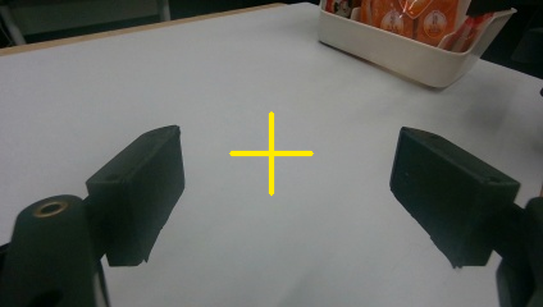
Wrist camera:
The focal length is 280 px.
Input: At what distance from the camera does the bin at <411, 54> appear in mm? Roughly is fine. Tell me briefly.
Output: The camera is 359 mm from the bin at <411, 54>.
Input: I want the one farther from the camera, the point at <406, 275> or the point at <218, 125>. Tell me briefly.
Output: Farther: the point at <218, 125>
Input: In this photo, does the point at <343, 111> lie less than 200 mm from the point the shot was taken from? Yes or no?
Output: No
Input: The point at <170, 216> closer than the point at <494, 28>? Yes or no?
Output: Yes
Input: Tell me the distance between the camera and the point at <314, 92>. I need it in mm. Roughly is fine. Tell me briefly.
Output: Somewhere near 331 mm.
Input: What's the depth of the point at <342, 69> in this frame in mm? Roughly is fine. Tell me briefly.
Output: It's roughly 389 mm from the lens.
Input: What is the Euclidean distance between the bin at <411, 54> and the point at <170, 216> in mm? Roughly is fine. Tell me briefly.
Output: Close to 349 mm.
